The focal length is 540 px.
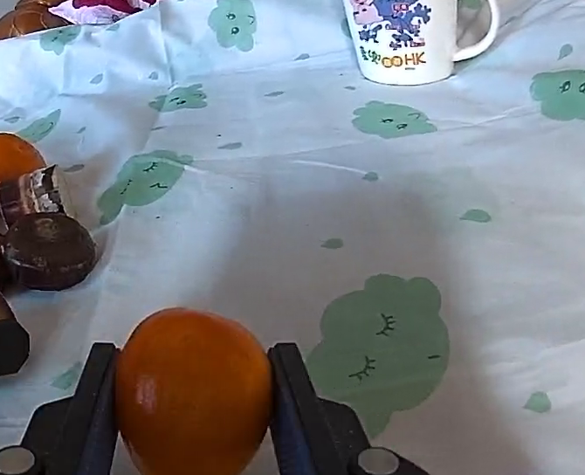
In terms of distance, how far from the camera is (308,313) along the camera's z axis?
0.602 ft

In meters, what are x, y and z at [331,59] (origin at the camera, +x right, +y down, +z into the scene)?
(0.037, -0.151, 0.443)

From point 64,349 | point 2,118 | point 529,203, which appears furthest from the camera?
point 2,118

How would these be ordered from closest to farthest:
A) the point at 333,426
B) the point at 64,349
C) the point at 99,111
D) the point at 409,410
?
the point at 333,426
the point at 409,410
the point at 64,349
the point at 99,111

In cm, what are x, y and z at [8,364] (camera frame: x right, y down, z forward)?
(-9.3, 4.4, 15.7)

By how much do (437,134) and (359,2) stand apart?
0.416 ft

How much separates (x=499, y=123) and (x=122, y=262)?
220 mm

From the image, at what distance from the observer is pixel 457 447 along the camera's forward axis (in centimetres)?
13.1

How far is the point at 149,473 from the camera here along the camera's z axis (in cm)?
9.8

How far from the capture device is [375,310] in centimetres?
18.1

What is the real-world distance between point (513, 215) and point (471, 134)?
85mm

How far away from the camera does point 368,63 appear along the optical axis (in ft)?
1.270

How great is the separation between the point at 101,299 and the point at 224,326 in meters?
0.110

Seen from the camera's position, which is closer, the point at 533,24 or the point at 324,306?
the point at 324,306

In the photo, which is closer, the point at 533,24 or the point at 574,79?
the point at 574,79

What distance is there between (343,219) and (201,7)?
0.332 metres

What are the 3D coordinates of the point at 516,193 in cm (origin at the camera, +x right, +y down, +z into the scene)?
(10.3, -1.9, 23.0)

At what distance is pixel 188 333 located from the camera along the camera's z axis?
0.341 ft

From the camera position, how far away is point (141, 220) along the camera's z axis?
245 millimetres

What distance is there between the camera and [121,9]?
8.229 feet

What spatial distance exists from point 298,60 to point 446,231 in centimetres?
28.4

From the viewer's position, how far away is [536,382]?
0.145m

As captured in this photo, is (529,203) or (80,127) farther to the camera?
(80,127)
